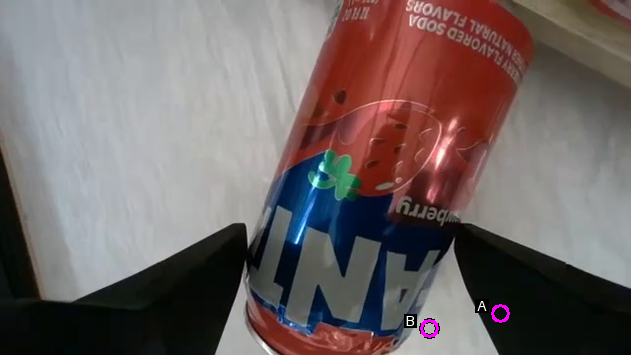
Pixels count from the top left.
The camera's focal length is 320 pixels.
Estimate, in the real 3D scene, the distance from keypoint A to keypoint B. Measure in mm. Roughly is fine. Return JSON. {"value_mm": 74}
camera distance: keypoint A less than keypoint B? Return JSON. {"value": true}
